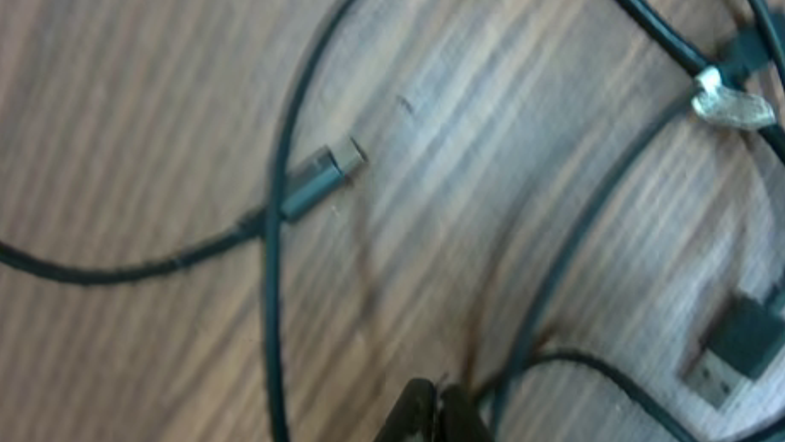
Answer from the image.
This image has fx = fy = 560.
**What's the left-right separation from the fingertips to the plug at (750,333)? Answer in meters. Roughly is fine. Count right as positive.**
+0.08

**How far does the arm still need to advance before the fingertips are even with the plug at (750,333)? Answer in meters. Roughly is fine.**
0.04

